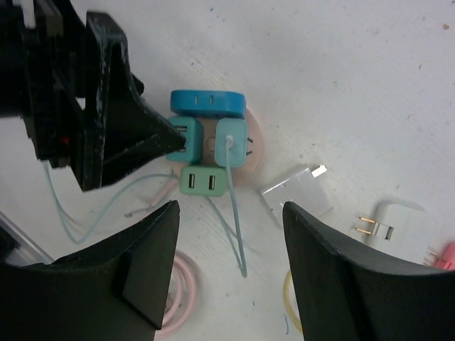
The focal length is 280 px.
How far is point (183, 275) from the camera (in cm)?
32.4
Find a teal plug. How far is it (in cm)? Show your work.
Position in the image: (188, 127)
Edge pixels: (184, 161), (186, 117)
Size in the image = sqrt((186 - 184)**2 + (161 - 117)**2) = 44 px
True size ~ 3.8 cm
Distance from the camera = focal length * true size / size in the image = 280 * 3.8 / 44 = 24.2 cm
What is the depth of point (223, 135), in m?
0.242
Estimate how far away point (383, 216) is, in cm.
29.1
